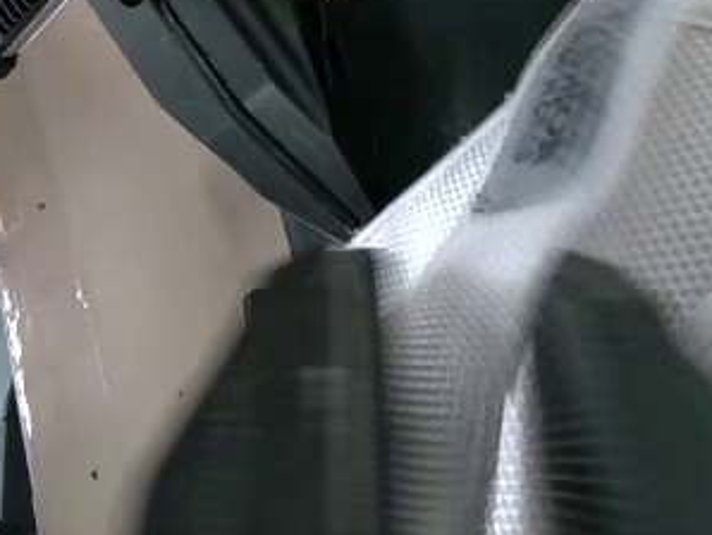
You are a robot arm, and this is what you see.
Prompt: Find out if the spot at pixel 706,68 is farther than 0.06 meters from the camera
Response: yes

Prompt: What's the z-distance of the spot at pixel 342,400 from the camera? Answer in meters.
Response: 0.069 meters

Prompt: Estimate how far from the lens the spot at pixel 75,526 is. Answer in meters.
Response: 0.217 meters

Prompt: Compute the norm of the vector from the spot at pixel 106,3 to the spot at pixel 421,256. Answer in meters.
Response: 0.081 meters

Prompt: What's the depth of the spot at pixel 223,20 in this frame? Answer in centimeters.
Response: 14.1 centimeters

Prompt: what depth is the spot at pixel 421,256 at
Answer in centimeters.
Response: 9.6 centimeters

